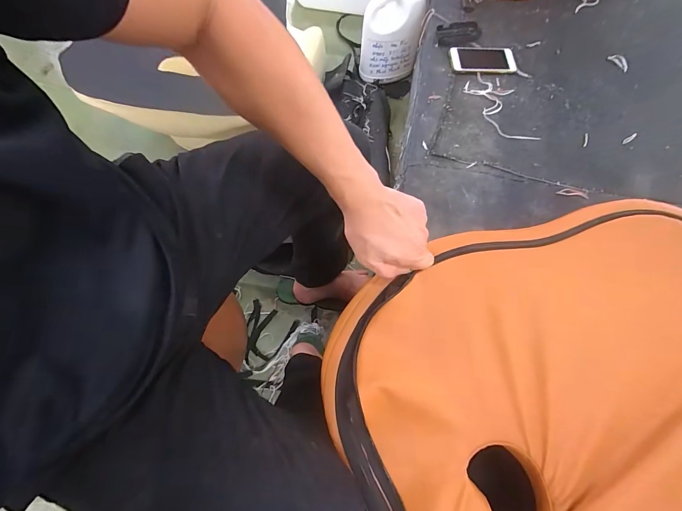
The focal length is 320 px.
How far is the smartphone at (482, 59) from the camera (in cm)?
79.1
